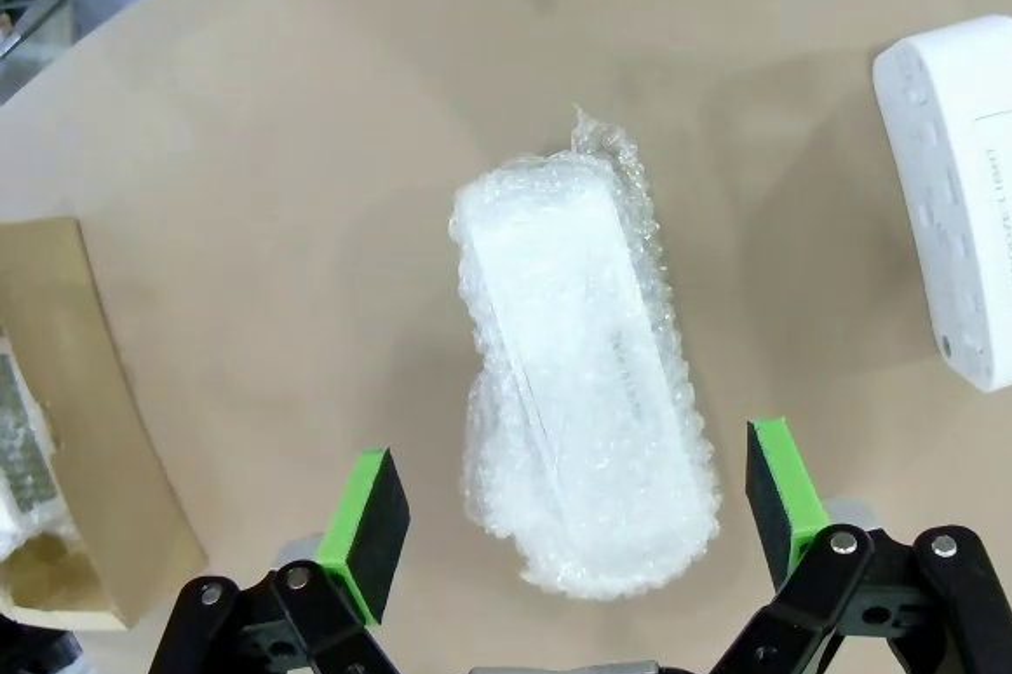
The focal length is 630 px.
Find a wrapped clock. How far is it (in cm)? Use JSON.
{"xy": [586, 364], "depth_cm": 19.8}
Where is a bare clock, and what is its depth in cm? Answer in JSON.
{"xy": [983, 201], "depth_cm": 18.0}
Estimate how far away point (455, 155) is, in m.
0.279
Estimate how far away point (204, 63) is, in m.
0.295
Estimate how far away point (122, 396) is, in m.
0.321
